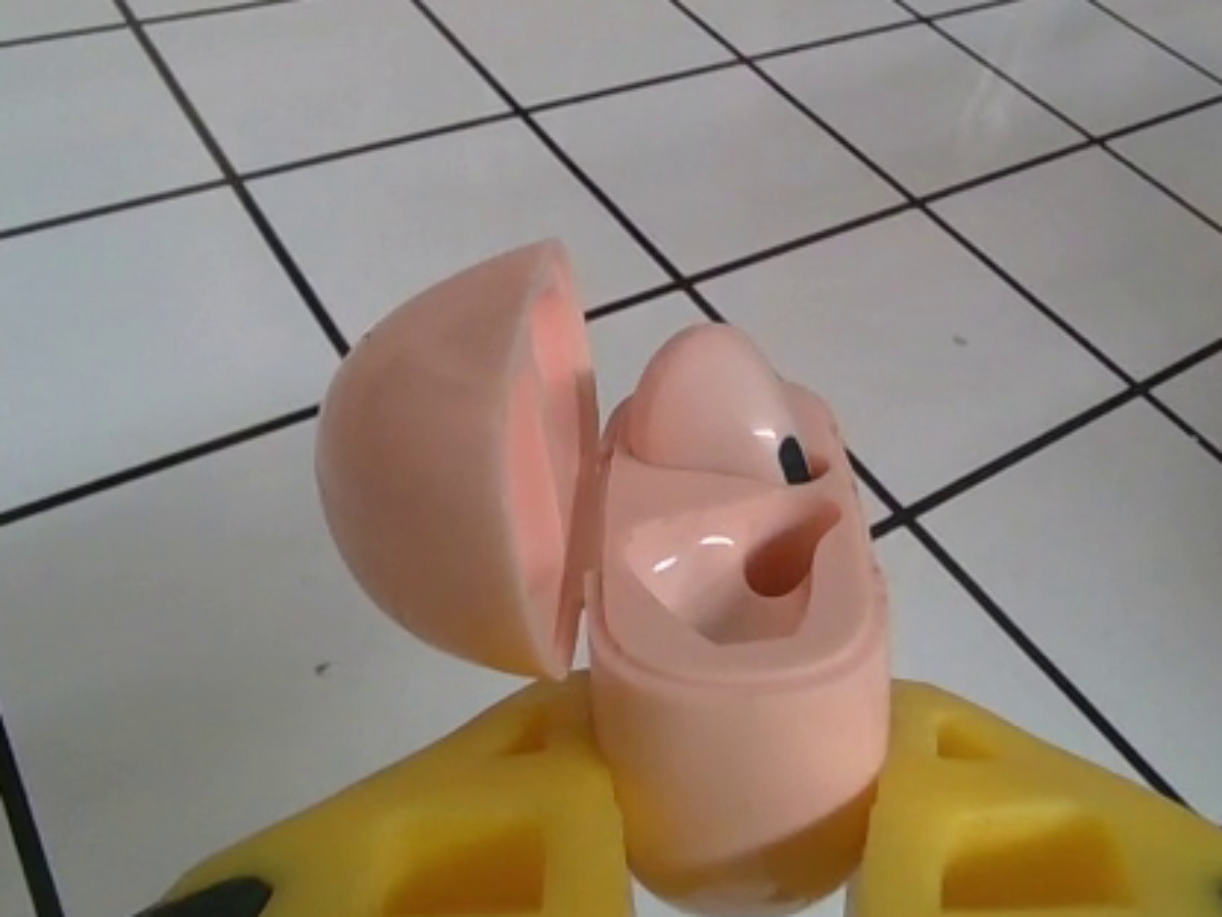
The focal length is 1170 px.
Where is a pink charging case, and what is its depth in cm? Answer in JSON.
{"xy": [494, 524], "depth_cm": 6.8}
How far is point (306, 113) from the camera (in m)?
0.39
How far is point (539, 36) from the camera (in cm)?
44.5
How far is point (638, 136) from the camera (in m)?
0.41
